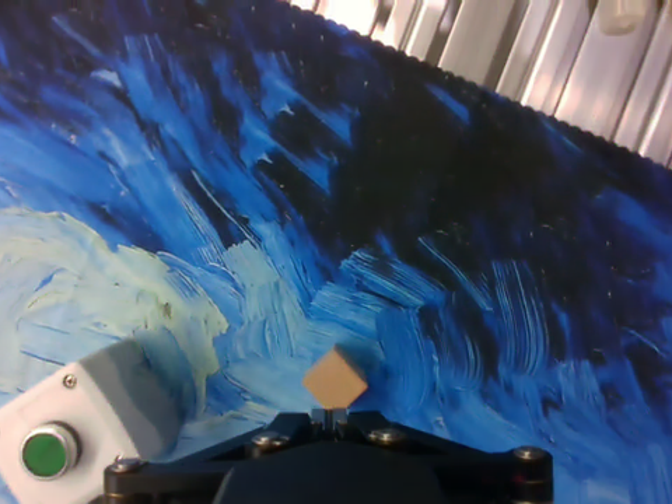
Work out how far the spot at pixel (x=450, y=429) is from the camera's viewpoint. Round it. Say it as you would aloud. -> forty-one centimetres
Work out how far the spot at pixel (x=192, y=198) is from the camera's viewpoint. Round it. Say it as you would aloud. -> forty-one centimetres
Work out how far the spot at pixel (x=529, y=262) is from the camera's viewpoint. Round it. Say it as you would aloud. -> forty centimetres
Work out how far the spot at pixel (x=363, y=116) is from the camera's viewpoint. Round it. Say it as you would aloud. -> forty centimetres
